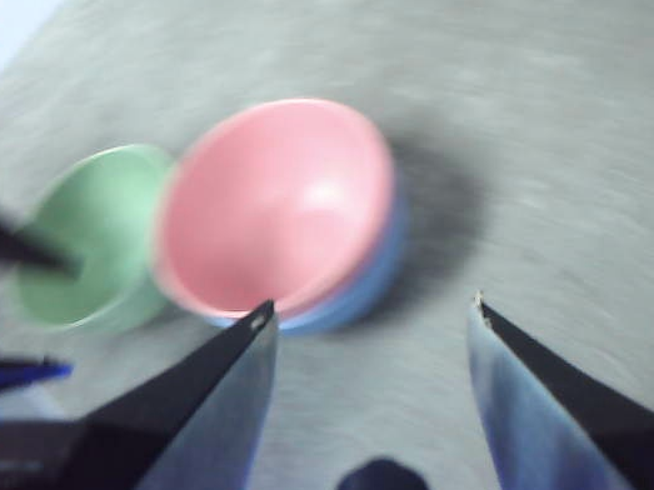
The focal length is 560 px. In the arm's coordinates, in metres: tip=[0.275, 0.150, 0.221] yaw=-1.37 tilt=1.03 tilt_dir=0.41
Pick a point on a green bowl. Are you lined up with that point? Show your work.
Green bowl: pixel (95, 214)
Going straight down, the gripper lands at: (502, 481)
Offset right in the picture ≈ -0.314 m
Offset up in the picture ≈ 0.221 m
Picture right, in the arm's axes = (cos(yaw), sin(yaw)) = (cos(-1.37), sin(-1.37)) = (0.199, -0.980)
Picture up, in the arm's axes = (-sin(yaw), cos(yaw)) = (0.980, 0.199)
Move = offset right * picture right + offset up * picture up = -0.314 * (0.199, -0.980) + 0.221 * (0.980, 0.199) = (0.154, 0.352) m
New position = tip + move = (0.275, 0.150) + (0.154, 0.352) = (0.429, 0.502) m
Length of the move = sqrt(0.154^2 + 0.352^2) = 0.384 m
Lined up (within 0.02 m)? 0.384 >= 0.02, so no
